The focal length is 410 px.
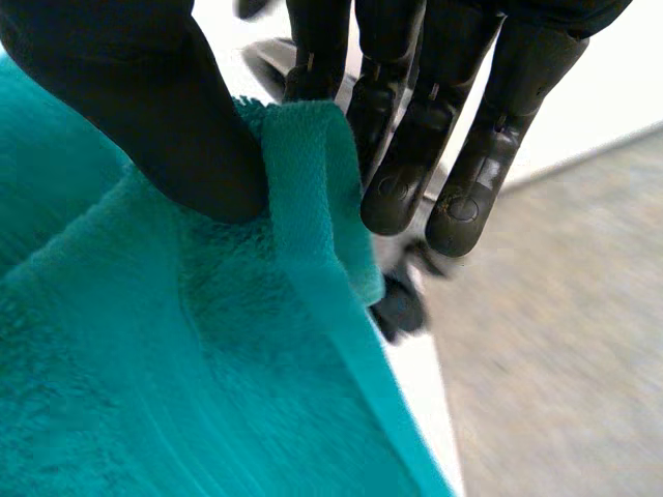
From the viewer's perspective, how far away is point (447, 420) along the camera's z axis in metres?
0.631

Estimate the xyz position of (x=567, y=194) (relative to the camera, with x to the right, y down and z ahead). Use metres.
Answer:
(0.454, -0.097, 0.769)

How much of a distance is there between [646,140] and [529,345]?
0.453 m

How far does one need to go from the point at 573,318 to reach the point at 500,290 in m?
0.124

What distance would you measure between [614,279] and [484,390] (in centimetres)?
26.9

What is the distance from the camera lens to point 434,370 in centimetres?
67.6

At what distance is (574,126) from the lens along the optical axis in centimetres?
77.4

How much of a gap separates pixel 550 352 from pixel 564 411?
3.48 inches

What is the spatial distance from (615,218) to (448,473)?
50.4cm

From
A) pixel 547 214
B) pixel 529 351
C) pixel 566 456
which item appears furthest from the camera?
pixel 547 214

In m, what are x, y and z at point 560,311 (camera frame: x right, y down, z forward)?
(0.372, 0.106, 0.648)

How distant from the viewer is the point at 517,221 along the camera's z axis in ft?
2.602

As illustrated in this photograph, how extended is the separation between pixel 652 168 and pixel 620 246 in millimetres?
175

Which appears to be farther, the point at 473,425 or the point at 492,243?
the point at 492,243

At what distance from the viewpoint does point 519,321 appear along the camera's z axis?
2.212 feet

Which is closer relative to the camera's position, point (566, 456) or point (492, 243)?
point (566, 456)

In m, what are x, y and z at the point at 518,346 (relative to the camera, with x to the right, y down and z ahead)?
(0.306, 0.163, 0.652)

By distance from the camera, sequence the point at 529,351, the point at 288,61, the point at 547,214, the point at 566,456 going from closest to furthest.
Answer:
the point at 288,61
the point at 566,456
the point at 529,351
the point at 547,214

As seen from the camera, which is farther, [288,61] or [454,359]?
[454,359]

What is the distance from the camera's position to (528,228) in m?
0.768

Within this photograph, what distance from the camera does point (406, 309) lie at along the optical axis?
0.472m

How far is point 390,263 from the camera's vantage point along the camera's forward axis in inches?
18.18

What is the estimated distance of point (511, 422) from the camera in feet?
1.947
